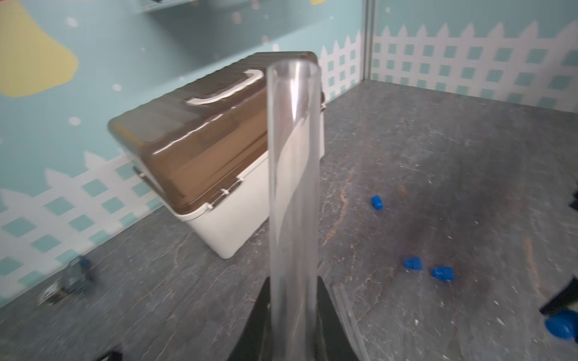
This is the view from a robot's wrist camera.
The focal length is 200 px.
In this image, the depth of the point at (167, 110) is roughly 273 mm.
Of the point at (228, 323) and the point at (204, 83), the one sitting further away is the point at (204, 83).
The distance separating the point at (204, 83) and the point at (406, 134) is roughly 465 mm.
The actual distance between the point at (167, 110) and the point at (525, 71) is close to 821 mm.
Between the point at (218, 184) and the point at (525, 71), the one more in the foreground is the point at (218, 184).
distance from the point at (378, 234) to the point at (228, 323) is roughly 254 mm
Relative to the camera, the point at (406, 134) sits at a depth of 504 mm.
